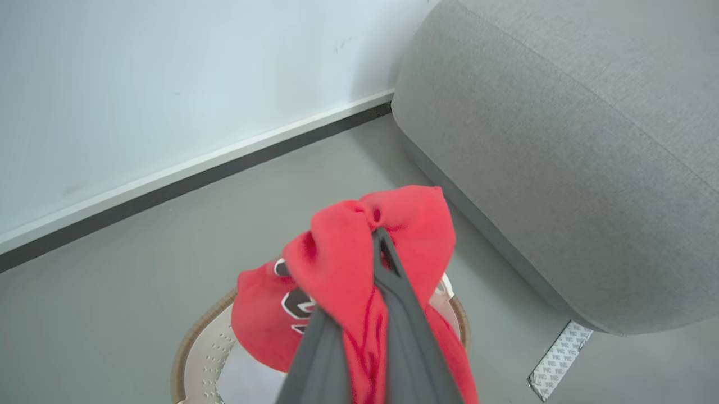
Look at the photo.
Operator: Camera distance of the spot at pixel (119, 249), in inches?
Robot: Around 17.8 inches
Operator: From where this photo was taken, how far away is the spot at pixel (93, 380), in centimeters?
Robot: Around 35.4 centimeters
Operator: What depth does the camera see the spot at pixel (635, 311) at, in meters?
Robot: Around 0.325 meters
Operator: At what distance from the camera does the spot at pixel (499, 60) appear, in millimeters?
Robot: Around 347 millimeters
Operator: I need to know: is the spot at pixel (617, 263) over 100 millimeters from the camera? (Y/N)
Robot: Y
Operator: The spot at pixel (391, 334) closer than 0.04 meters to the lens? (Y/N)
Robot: N
